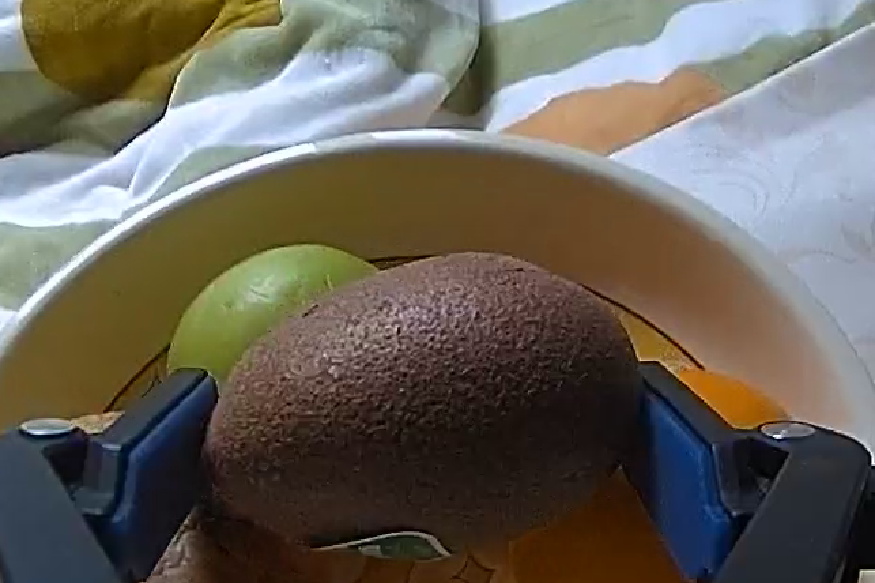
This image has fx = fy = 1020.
> Between the kiwi at column 460, row 399 and the bowl at column 694, row 289, what's the distance? (Unit: inches) No need to be exact. Number only.
4
> Give me the longest visible dimension of the kiwi at column 460, row 399. (Unit: inches) No need to be exact. Number only.
2
> Can you tell me whether the kiwi at column 460, row 399 or the green fruit at column 226, row 308 is closer to the camera?
kiwi
> camera to the bowl distance pls
(Unit: inches) No need to be exact. Number only.
8
